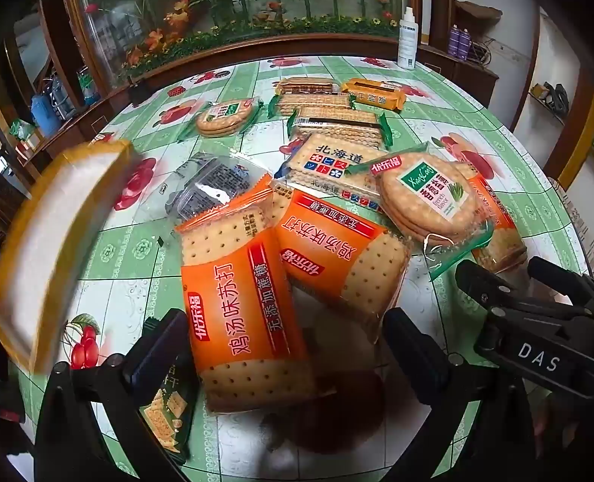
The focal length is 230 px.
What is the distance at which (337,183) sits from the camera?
14.9cm

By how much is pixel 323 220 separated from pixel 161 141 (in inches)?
9.35

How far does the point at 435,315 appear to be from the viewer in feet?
0.351

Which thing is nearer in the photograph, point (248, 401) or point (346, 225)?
point (248, 401)

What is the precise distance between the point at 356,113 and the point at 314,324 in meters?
0.195

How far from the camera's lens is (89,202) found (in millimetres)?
133

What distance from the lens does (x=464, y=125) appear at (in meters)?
0.220

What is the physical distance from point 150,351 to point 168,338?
0.013 meters

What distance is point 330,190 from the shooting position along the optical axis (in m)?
0.157

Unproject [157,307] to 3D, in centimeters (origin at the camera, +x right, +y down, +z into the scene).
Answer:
(-8.5, 4.1, 12.1)

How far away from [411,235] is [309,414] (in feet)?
0.351

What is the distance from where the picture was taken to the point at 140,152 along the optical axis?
0.225m

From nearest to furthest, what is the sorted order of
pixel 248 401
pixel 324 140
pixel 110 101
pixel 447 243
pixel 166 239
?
pixel 248 401, pixel 447 243, pixel 166 239, pixel 324 140, pixel 110 101

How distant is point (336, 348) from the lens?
0.341 ft

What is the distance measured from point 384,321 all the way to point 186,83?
1.793 ft

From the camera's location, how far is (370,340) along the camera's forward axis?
0.104m

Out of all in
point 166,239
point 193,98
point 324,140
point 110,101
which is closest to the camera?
point 166,239

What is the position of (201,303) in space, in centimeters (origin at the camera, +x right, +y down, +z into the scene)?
(-4.4, 2.9, 9.9)

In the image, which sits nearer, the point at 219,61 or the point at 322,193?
the point at 322,193

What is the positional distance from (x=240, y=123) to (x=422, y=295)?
0.702 ft

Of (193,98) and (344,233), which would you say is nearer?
(344,233)

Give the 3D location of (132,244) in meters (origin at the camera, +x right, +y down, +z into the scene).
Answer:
(-0.127, 0.002, 0.148)

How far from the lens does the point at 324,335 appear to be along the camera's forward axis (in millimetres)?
108
